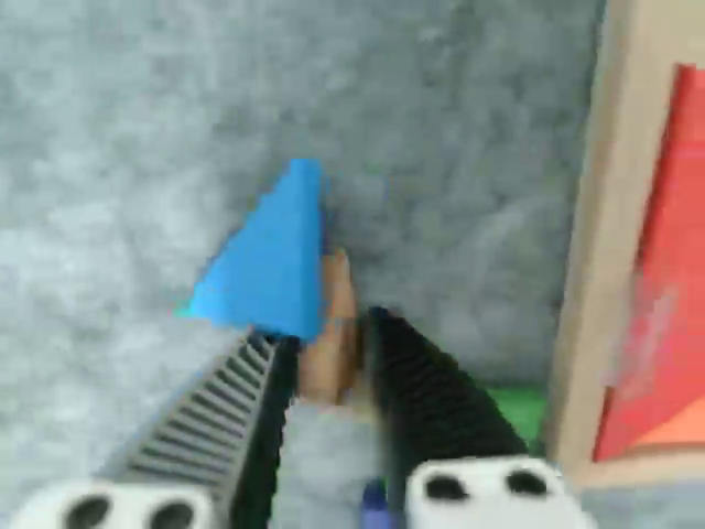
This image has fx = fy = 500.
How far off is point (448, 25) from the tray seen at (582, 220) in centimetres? 4.9 cm.
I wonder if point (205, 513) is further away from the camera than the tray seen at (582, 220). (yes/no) No.
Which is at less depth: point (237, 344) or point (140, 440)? Point (140, 440).
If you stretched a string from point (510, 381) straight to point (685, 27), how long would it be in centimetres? 8.4 cm.
